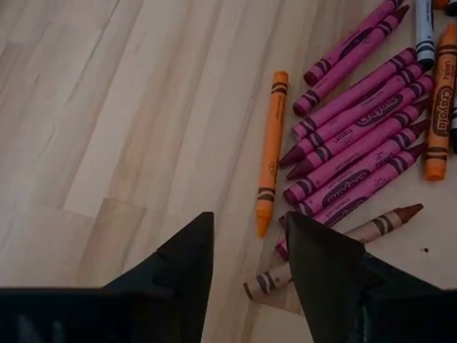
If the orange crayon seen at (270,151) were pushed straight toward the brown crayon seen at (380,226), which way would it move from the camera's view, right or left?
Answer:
right
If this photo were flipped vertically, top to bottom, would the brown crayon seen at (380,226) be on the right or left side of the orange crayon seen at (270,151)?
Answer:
right
